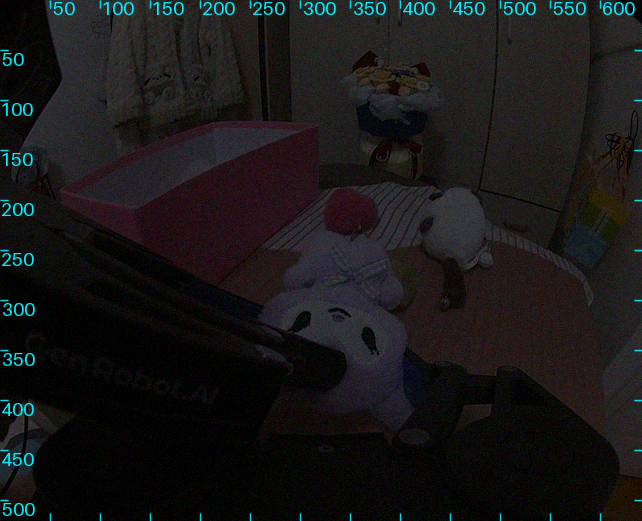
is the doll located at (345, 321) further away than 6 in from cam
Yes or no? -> no
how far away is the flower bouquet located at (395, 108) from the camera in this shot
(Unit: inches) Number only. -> 24.7
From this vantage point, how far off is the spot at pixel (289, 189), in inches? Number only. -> 13.7
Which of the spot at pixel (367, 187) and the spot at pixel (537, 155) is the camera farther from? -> spot at pixel (537, 155)
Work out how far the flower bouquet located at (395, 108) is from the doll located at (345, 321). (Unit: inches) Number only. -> 27.3
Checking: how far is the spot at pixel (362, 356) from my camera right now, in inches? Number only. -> 4.6
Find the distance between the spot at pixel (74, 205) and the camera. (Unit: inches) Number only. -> 8.5
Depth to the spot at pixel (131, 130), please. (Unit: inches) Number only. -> 31.1
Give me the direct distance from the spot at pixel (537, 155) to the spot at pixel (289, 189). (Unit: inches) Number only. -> 36.1
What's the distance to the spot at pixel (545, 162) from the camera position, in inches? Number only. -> 29.5
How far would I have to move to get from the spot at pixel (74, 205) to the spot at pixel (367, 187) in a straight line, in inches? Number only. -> 15.8
